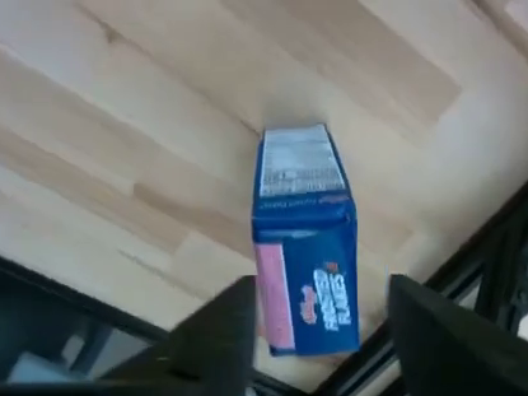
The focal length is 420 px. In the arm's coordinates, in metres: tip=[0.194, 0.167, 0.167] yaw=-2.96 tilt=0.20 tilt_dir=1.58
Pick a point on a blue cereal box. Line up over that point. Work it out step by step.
Blue cereal box: pixel (303, 214)
Going straight down, the gripper lands at: (327, 191)
Error right in the picture ≈ -0.009 m
Error up in the picture ≈ -0.005 m
Picture right, in the arm's axes = (cos(yaw), sin(yaw)) = (cos(-2.96), sin(-2.96)) = (-0.984, -0.181)
Picture up, in the arm's axes = (-sin(yaw), cos(yaw)) = (0.181, -0.984)
Move = error right × picture right + error up × picture up = -0.009 × (-0.984, -0.181) + (-0.005) × (0.181, -0.984) = (0.008, 0.007) m
New position = tip + move = (0.194, 0.167) + (0.008, 0.007) = (0.202, 0.174) m
Length of the move = √(0.008² + 0.007²) = 0.011 m
Already lined up (within 0.02 m)? 0.011 < 0.02, so yes
